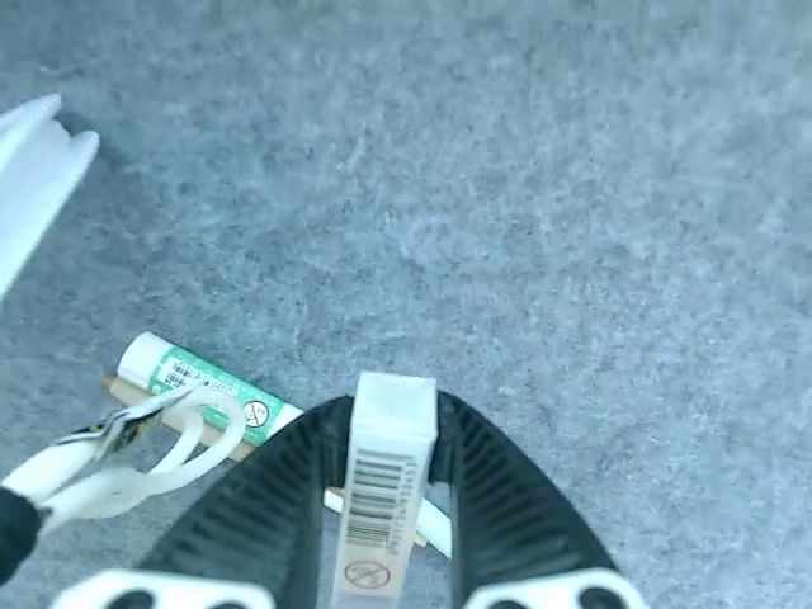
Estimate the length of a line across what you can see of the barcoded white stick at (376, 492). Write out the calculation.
True size ~ 1.7 cm
Edges: (343, 489), (421, 498)
Size in pixels = sqrt((421 - 343)**2 + (498 - 489)**2) = 79 px
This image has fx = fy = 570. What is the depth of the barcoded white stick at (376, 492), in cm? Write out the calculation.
Distance from the camera = focal length * true size / size in pixels = 570 * 1.7 / 79 = 12.3 cm
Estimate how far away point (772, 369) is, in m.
0.210
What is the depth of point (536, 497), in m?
0.096
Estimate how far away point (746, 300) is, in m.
0.204
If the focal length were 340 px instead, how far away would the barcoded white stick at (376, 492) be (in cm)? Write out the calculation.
Distance from the camera = focal length * true size / size in pixels = 340 * 1.7 / 79 = 7.3 cm
